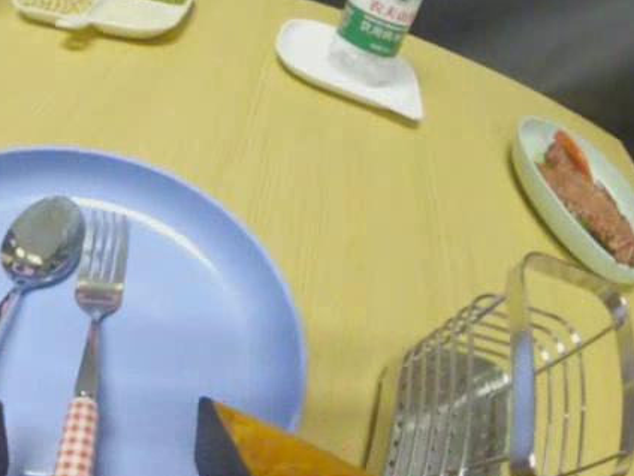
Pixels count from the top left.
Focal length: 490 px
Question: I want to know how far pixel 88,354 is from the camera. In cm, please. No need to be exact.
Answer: 18 cm

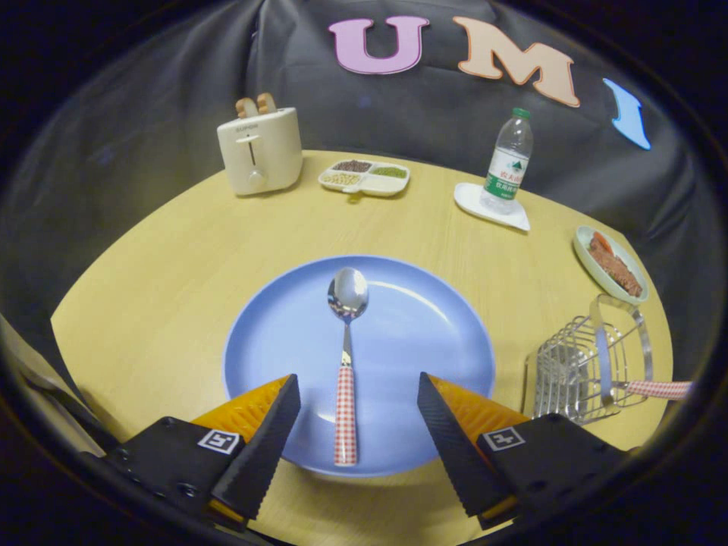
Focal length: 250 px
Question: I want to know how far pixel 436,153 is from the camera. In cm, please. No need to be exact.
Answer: 60 cm

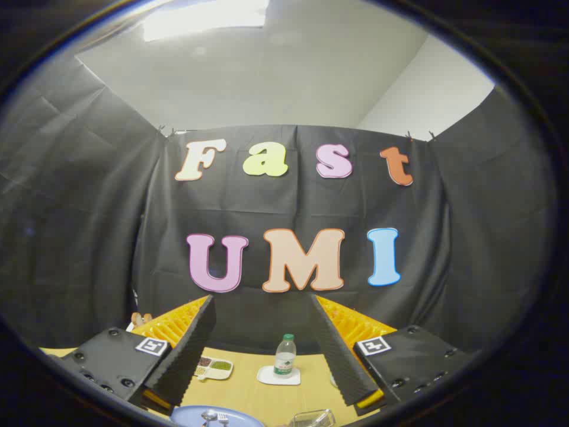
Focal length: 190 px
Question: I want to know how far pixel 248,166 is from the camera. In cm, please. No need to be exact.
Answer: 103 cm

